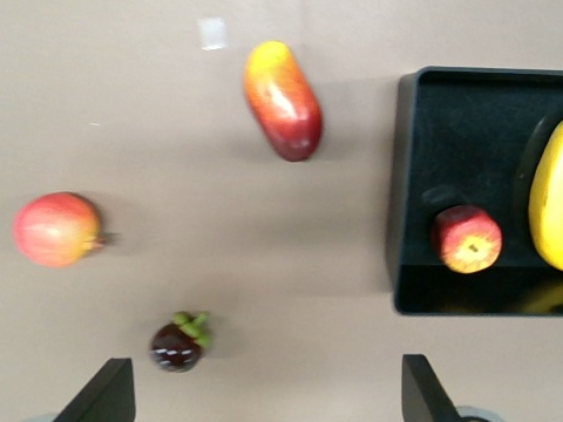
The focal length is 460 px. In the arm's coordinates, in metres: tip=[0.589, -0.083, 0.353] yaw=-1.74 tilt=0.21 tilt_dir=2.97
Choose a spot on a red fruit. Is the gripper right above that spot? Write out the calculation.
Red fruit: pixel (56, 227)
Where the gripper would land: (288, 164)
Gap right in the image ≈ -0.238 m
Gap up in the image ≈ -0.054 m
Image right, in the arm's axes = (cos(yaw), sin(yaw)) = (cos(-1.74), sin(-1.74)) = (-0.168, -0.986)
Image up, in the arm's axes = (-sin(yaw), cos(yaw)) = (0.986, -0.168)
Move = gap right · image right + gap up · image up = -0.238 · (-0.168, -0.986) + (-0.054) · (0.986, -0.168) = (-0.013, 0.244) m
Goal = tip + move = (0.589, -0.083) + (-0.013, 0.244) = (0.576, 0.161) m
Length of the move = √((-0.013)² + 0.244²) = 0.244 m
Lined up (within 0.02 m)? 0.244 ≥ 0.02, so no
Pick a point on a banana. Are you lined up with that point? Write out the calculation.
Banana: pixel (557, 172)
Where the gripper would land: (288, 164)
Gap right in the image ≈ 0.286 m
Gap up in the image ≈ -0.015 m
Image right, in the arm's axes = (cos(yaw), sin(yaw)) = (cos(-1.74), sin(-1.74)) = (-0.168, -0.986)
Image up, in the arm's axes = (-sin(yaw), cos(yaw)) = (0.986, -0.168)
Move = gap right · image right + gap up · image up = 0.286 · (-0.168, -0.986) + (-0.015) · (0.986, -0.168) = (-0.063, -0.279) m
Goal = tip + move = (0.589, -0.083) + (-0.063, -0.279) = (0.526, -0.362) m
Length of the move = √((-0.063)² + (-0.279)²) = 0.286 m
Lined up (within 0.02 m)? 0.286 ≥ 0.02, so no
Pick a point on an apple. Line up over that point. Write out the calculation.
Apple: pixel (466, 237)
Where the gripper would land: (288, 164)
Gap right in the image ≈ 0.181 m
Gap up in the image ≈ -0.075 m
Image right, in the arm's axes = (cos(yaw), sin(yaw)) = (cos(-1.74), sin(-1.74)) = (-0.168, -0.986)
Image up, in the arm's axes = (-sin(yaw), cos(yaw)) = (0.986, -0.168)
Move = gap right · image right + gap up · image up = 0.181 · (-0.168, -0.986) + (-0.075) · (0.986, -0.168) = (-0.104, -0.166) m
Goal = tip + move = (0.589, -0.083) + (-0.104, -0.166) = (0.485, -0.249) m
Length of the move = √((-0.104)² + (-0.166)²) = 0.196 m
Lined up before moving (within 0.02 m)? 0.196 ≥ 0.02, so no
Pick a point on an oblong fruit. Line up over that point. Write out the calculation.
Oblong fruit: pixel (284, 102)
Where the gripper would land: (288, 164)
Gap right in the image ≈ -0.002 m
Gap up in the image ≈ 0.066 m
Image right, in the arm's axes = (cos(yaw), sin(yaw)) = (cos(-1.74), sin(-1.74)) = (-0.168, -0.986)
Image up, in the arm's axes = (-sin(yaw), cos(yaw)) = (0.986, -0.168)
Move = gap right · image right + gap up · image up = -0.002 · (-0.168, -0.986) + 0.066 · (0.986, -0.168) = (0.065, -0.009) m
Goal = tip + move = (0.589, -0.083) + (0.065, -0.009) = (0.654, -0.092) m
Length of the move = √(0.065² + (-0.009)²) = 0.066 m
Lined up before moving (within 0.02 m)? 0.066 ≥ 0.02, so no
